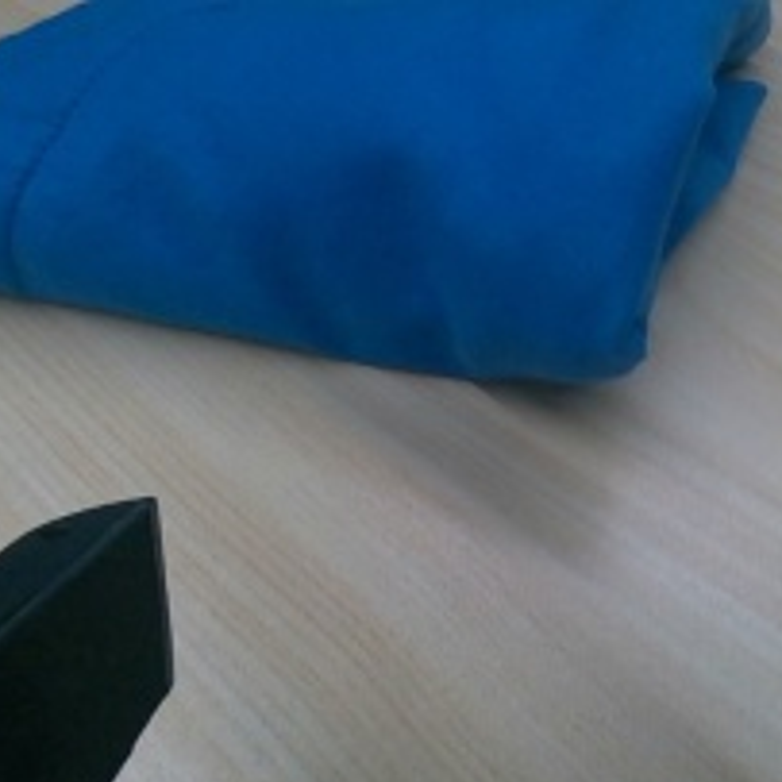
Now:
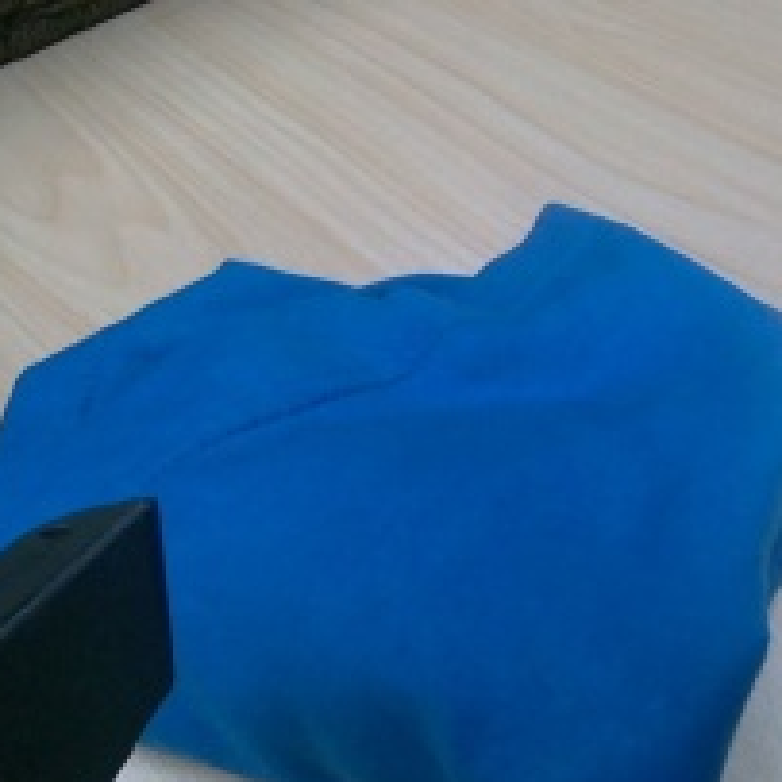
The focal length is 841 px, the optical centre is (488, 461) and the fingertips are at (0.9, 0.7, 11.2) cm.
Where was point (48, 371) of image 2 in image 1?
[19, 39]
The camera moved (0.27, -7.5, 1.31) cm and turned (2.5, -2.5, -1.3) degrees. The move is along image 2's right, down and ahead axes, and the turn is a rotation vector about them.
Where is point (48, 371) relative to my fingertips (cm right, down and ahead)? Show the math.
Same point in image 1: (19, 39)
Lens distortion: small
Without the rotation = (19, 39) rotated by (-2.5, 2.5, 1.3) degrees = (84, 83)
Shift in y = 83 − 371 = -288 px
Pixels from centre = 83 − 461 = -378 px
Depth = (focal length × move down − pixels from centre × move ahead) / shift = (841 × (-7.5) − (-378) × 1.31) / (-288) = (-6307.5 − (-495.18)) / (-288) = -5812.32 / (-288) = 20.2 cm
Right of the camera = (x − centre x) × depth / focal length = (48 − 488) × 20.2 / 841 = -10.6 cm
Down from the camera = (y − centre y) × depth / focal length = (371 − 461) × 20.2 / 841 = -2.2 cm
Offset = (right, down, depth) − fingertips = (-10.6, -2.2, 20.2) − (0.9, 0.7, 11.2) = (-11.5, -2.9, 9.0) cm
Would the fingertips close on that exact spot? no
